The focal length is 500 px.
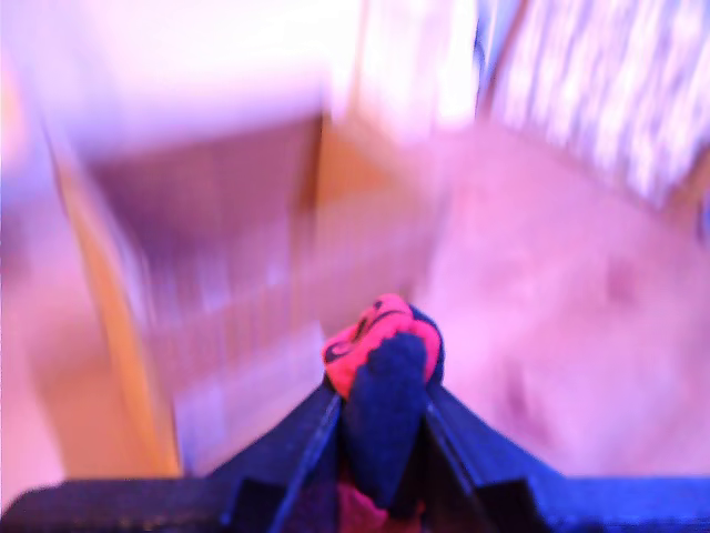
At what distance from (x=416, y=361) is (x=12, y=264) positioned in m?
0.433

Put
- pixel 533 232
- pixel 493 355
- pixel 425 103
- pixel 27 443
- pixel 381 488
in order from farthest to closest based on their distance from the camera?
pixel 425 103 → pixel 533 232 → pixel 493 355 → pixel 27 443 → pixel 381 488

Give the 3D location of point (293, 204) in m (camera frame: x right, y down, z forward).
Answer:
(-0.043, -0.043, 0.328)

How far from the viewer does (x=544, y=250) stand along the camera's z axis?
0.510 metres

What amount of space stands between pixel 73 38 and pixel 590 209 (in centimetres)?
54.1

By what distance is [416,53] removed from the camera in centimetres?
55.1

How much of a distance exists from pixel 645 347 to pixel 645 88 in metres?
0.326

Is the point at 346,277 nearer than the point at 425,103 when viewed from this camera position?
Yes

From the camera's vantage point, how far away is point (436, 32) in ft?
1.793

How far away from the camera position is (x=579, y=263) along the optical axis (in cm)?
50.2

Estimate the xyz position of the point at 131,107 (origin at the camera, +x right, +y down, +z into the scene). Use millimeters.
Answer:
(-219, -158, 487)

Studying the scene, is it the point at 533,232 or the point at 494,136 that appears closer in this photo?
the point at 533,232

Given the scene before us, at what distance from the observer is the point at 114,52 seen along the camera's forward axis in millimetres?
447

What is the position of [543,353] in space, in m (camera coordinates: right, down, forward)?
(0.152, 0.068, 0.413)

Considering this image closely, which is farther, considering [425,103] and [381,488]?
[425,103]

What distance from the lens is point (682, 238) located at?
21.80 inches

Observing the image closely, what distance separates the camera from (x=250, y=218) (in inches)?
12.34

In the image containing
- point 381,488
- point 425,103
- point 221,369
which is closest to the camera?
point 381,488

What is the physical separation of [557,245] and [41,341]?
46.8 cm

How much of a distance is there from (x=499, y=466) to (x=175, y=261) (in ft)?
0.854

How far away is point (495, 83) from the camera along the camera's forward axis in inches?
27.80

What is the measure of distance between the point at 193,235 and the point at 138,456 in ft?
0.477

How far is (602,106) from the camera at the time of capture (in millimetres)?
619
